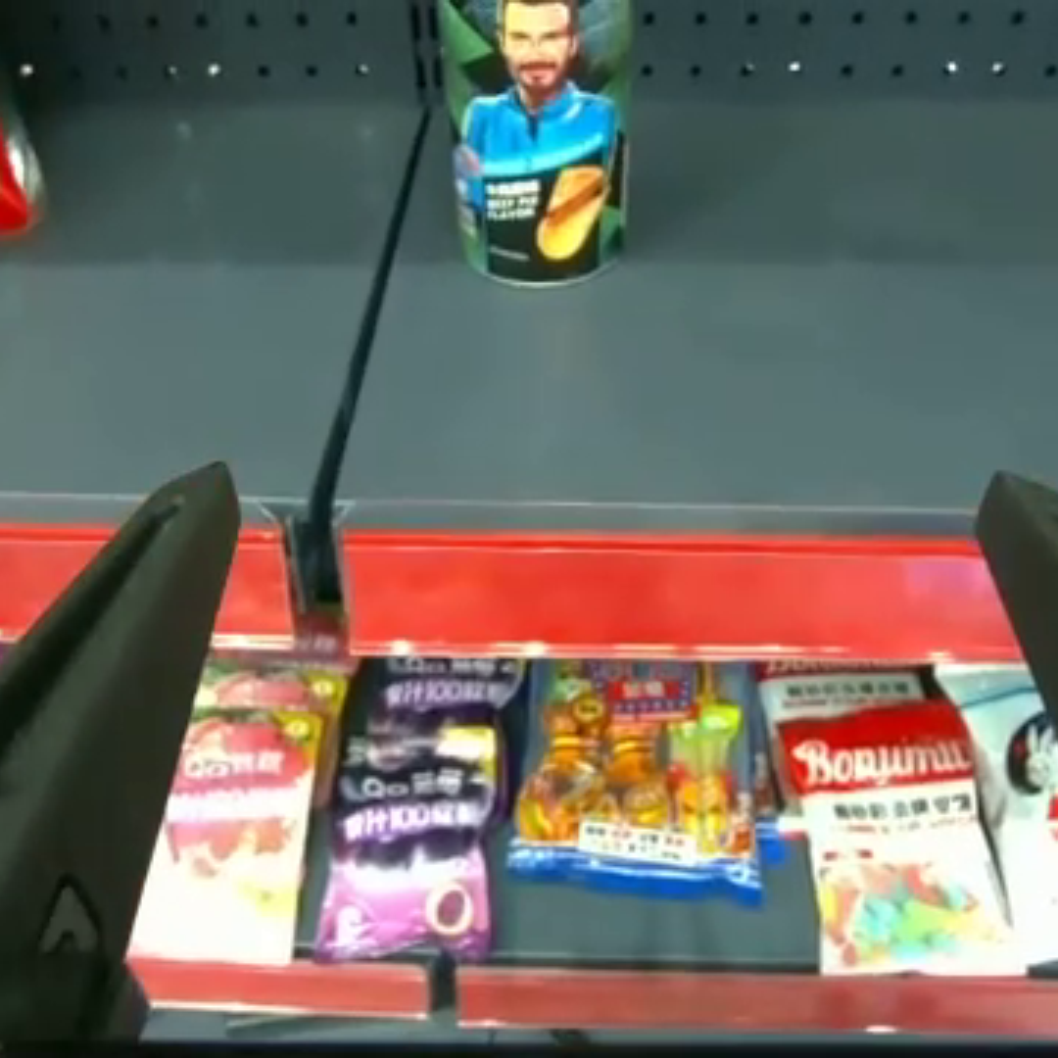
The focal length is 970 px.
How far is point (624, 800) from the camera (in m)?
0.628
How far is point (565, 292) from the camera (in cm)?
36.4
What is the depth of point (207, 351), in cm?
34.6
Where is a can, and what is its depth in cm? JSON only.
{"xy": [533, 54], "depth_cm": 30.4}
